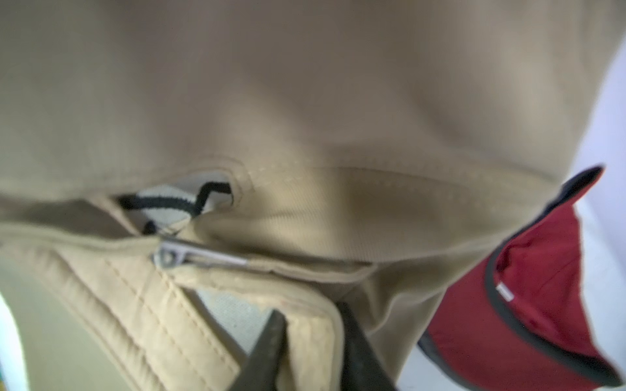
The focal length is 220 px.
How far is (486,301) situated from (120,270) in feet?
1.056

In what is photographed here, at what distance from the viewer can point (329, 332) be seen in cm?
6.4

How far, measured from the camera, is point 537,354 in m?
0.222

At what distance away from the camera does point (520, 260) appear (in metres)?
0.284

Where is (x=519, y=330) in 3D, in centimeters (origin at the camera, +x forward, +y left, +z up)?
(23.2, -22.3, -13.9)

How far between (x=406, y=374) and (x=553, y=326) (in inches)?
6.59

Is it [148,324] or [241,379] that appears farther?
[148,324]

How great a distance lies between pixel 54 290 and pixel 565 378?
1.278 ft

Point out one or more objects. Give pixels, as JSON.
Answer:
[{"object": "buckle", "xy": [199, 259]}, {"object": "strap", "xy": [314, 339]}]

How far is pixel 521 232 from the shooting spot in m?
0.286

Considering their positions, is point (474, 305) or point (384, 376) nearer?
point (384, 376)

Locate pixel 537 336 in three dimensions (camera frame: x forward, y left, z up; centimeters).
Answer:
(23.0, -24.0, -14.3)

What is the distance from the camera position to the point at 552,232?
0.276m

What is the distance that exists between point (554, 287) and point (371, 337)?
33.6 centimetres

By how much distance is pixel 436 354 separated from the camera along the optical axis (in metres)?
0.241

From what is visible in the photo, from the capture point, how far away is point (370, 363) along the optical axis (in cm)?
6.3

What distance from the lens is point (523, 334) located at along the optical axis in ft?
0.755
